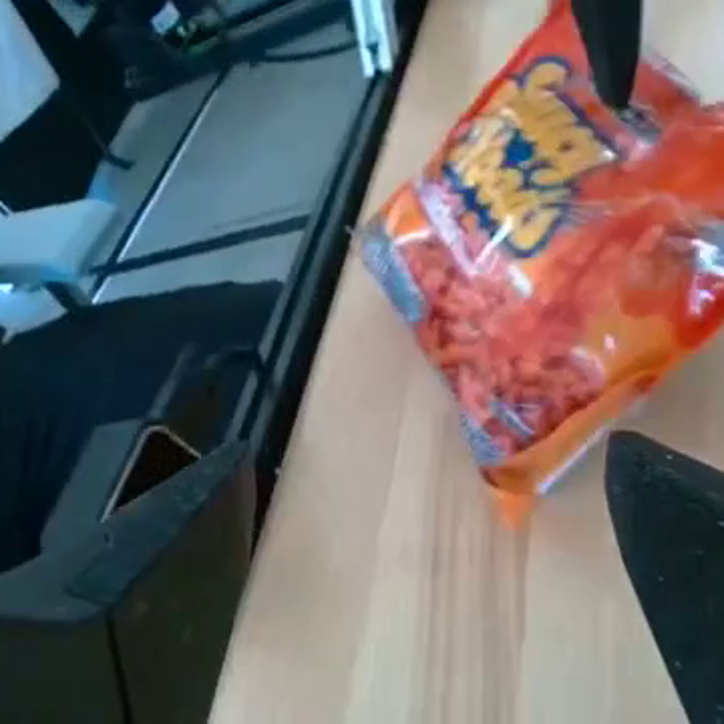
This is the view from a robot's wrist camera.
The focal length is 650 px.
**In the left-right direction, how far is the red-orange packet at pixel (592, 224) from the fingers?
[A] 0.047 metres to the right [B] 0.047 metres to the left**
[A] 0.047 metres to the right

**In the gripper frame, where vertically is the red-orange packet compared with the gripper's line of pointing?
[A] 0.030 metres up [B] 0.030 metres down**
[A] 0.030 metres up

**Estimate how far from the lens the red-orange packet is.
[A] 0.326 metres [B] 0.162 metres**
[B] 0.162 metres

